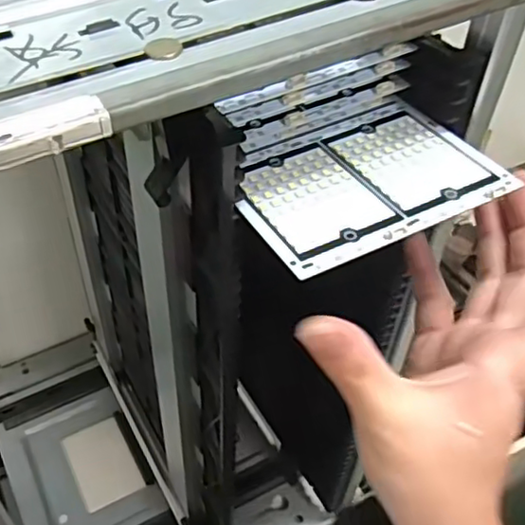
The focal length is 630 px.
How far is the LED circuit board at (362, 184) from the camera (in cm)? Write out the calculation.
Edges: (262, 239), (478, 151)
True size ≈ 10.6 cm
Size in pixels = √((478 − 262)² + (239 − 151)²) = 233 px
Depth = focal length × true size / size in pixels = 630 × 10.6 / 233 = 28.7 cm
